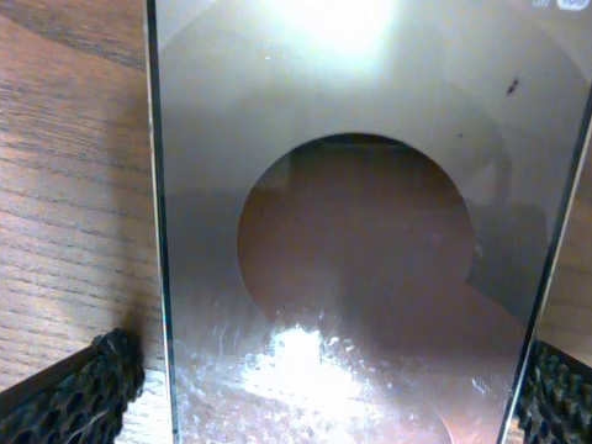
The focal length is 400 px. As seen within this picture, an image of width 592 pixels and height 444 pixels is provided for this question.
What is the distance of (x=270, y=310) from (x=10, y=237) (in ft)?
0.195

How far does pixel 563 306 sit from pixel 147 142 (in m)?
0.097

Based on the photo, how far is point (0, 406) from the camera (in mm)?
64

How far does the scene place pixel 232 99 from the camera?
0.248 ft

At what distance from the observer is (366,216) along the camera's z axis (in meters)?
0.081

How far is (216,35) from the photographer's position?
0.072 meters

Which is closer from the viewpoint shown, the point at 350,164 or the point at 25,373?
the point at 350,164

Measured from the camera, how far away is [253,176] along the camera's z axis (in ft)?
0.263

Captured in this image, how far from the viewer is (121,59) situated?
0.078 meters

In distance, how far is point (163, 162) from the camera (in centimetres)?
8.1

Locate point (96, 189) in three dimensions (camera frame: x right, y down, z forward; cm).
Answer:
(-4.1, -0.7, 8.7)

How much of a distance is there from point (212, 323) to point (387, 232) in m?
0.044

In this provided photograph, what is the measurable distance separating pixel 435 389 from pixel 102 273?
0.082 meters

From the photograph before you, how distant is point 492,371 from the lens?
0.298ft

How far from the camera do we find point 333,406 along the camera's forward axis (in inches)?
3.86

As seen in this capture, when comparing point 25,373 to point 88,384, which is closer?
point 88,384

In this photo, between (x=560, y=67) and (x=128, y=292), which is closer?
(x=560, y=67)

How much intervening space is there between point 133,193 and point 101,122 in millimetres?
15

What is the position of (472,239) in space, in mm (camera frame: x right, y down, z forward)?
(37, 4, 81)

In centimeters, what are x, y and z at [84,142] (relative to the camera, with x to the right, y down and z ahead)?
(-4.2, -1.6, 8.4)
